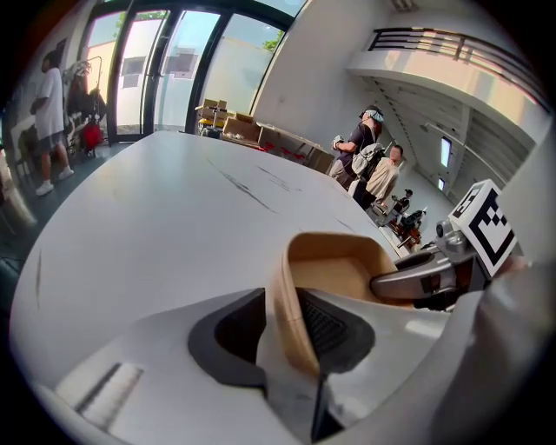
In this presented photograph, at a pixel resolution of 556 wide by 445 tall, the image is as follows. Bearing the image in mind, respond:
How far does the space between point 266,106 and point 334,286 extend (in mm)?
2403

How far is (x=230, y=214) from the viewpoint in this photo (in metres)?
0.17

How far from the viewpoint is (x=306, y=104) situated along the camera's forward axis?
5.571ft

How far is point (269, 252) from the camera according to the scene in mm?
151

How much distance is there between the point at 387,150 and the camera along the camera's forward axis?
119.67 inches

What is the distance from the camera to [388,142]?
280.7 centimetres

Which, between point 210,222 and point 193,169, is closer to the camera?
point 210,222

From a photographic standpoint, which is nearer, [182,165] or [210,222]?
[210,222]

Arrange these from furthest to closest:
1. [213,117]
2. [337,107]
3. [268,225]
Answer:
[337,107] > [213,117] > [268,225]

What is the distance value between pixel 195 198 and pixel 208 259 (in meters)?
0.10

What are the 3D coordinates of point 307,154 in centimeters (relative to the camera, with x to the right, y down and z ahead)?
(46.6, -121.4, 207.5)

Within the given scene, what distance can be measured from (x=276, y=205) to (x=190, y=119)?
2542mm

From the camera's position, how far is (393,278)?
0.418 ft

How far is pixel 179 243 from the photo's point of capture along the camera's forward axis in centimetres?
11.2

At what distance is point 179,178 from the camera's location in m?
0.17

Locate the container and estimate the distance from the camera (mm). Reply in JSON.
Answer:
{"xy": [339, 269], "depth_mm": 138}

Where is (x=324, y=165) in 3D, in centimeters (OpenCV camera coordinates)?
(73.7, -98.2, 200.5)

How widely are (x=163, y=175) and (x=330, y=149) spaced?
3031mm
